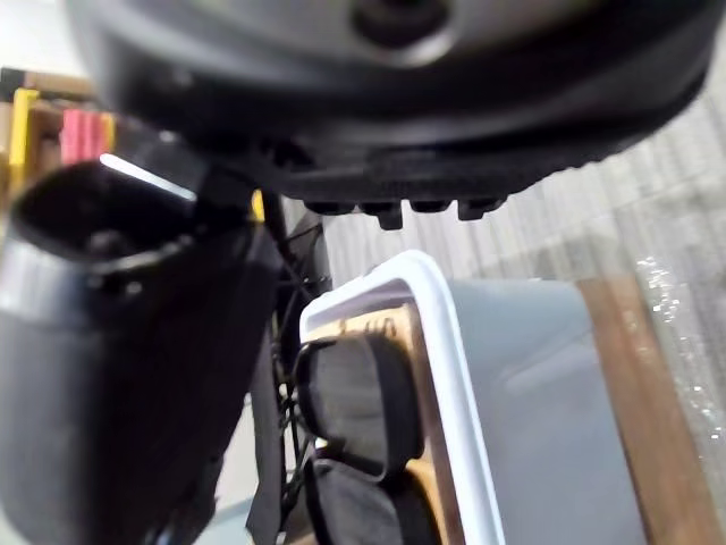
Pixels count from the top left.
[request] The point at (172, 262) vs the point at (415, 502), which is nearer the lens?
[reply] the point at (172, 262)
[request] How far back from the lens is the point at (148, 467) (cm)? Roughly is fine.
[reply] 5 cm
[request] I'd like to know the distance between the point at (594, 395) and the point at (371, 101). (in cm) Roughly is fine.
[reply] 55 cm
